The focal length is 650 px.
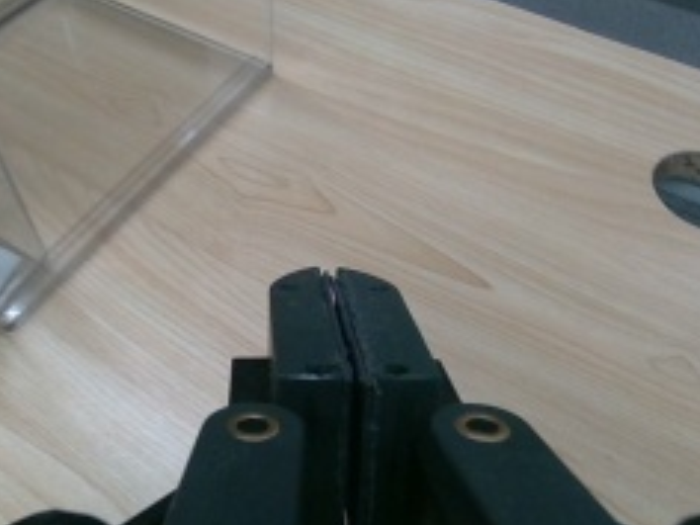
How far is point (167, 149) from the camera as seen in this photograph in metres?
0.291

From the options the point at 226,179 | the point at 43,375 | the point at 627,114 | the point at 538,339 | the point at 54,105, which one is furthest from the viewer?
the point at 627,114

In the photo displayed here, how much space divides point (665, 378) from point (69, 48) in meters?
0.319

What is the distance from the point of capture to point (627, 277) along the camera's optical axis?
274 mm

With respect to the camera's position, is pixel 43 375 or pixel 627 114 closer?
pixel 43 375

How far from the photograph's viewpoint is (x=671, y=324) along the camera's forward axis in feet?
0.863

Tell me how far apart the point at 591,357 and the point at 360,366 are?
0.626 ft

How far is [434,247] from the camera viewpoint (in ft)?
0.903

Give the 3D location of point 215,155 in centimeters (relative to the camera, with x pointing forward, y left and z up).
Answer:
(29.6, 6.3, 5.0)

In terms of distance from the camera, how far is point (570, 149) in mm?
315

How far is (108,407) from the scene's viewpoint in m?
0.221

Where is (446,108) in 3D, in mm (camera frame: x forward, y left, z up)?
(326, -46, 75)

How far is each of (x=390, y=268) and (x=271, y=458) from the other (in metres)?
0.204

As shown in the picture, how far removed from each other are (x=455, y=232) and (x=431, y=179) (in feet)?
0.102

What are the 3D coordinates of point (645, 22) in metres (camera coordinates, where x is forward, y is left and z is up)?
(1.425, -0.604, 0.496)

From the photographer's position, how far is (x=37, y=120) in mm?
301

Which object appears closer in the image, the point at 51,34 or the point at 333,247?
the point at 333,247

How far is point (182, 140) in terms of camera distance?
0.296 meters

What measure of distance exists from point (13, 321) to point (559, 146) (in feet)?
0.826

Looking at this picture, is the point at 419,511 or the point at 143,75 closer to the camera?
the point at 419,511

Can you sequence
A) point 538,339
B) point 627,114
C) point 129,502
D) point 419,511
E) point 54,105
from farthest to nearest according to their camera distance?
point 627,114 > point 54,105 > point 538,339 > point 129,502 > point 419,511

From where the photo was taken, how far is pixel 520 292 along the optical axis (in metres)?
0.266

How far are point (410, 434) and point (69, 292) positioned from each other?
0.676ft
